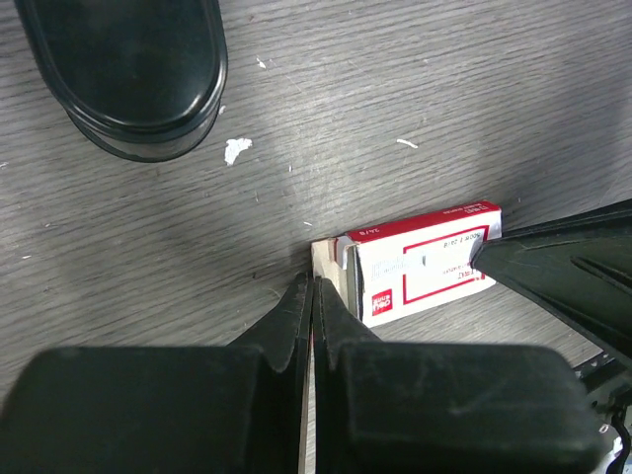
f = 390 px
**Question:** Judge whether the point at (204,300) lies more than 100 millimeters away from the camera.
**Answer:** Yes

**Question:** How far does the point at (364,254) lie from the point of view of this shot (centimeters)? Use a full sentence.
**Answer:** The distance from the camera to the point at (364,254) is 14.4 centimeters.

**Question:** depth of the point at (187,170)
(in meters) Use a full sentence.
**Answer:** The point at (187,170) sits 0.122 meters from the camera.

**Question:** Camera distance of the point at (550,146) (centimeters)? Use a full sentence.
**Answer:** The estimated depth of the point at (550,146) from the camera is 17.5 centimeters.

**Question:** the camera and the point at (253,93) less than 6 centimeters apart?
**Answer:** No

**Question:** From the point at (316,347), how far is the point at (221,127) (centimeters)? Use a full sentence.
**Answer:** The Euclidean distance from the point at (316,347) to the point at (221,127) measures 7.6 centimeters.

